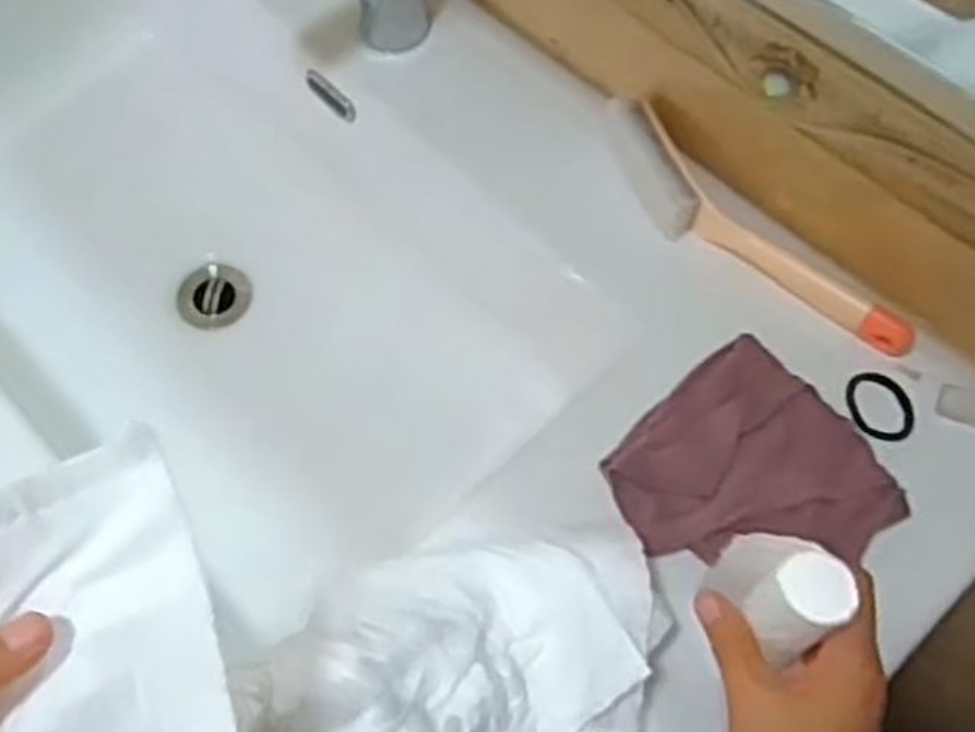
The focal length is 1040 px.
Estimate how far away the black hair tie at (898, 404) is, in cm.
60.3
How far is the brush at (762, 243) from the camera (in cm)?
64.6
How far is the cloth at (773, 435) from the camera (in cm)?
58.1
